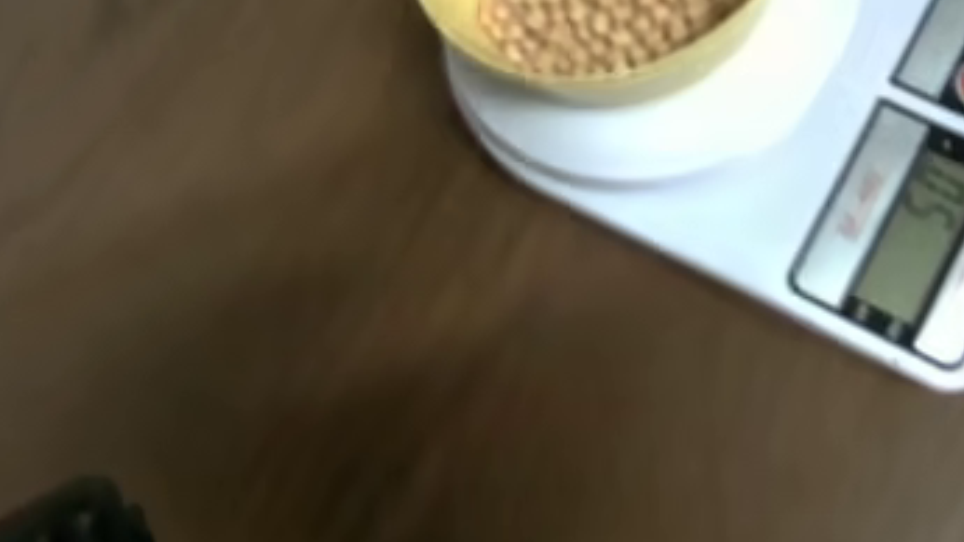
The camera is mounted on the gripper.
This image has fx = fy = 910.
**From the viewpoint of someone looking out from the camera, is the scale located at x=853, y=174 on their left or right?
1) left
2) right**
2

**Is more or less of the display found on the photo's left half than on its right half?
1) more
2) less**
2

